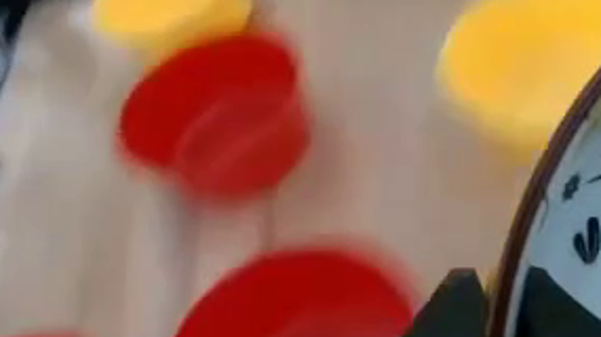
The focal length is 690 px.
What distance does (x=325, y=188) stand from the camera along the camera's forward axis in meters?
0.397

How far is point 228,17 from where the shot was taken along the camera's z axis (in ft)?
1.652

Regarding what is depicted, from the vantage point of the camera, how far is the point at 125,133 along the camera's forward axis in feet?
1.413

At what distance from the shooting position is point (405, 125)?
15.88 inches

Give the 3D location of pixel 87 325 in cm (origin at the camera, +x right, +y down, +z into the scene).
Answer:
(-11.6, 8.8, 40.4)

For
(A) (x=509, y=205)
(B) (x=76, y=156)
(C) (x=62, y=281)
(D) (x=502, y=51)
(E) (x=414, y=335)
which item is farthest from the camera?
(B) (x=76, y=156)

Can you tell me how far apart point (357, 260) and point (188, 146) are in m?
0.185

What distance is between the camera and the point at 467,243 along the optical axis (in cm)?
33.6

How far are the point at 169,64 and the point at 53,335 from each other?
0.174 metres

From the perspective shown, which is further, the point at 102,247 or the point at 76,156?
the point at 76,156

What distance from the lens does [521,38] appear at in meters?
0.381

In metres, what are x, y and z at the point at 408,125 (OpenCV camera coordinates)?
(0.065, -0.026, 0.403)

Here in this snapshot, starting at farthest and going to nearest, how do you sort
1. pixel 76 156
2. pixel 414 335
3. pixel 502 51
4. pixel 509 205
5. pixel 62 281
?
pixel 76 156 → pixel 62 281 → pixel 502 51 → pixel 509 205 → pixel 414 335

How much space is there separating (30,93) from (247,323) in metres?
0.345

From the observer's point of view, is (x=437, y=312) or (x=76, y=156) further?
(x=76, y=156)

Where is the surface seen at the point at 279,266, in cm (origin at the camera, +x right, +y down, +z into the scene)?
(-0.8, 4.5, 32.2)

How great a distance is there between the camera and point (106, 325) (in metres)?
0.398

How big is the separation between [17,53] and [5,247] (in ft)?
0.751

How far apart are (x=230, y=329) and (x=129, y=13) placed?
0.296 meters

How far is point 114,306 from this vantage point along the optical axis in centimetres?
40.5

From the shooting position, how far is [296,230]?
387 millimetres

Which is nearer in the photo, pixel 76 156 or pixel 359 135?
pixel 359 135

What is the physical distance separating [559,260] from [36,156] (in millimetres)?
474
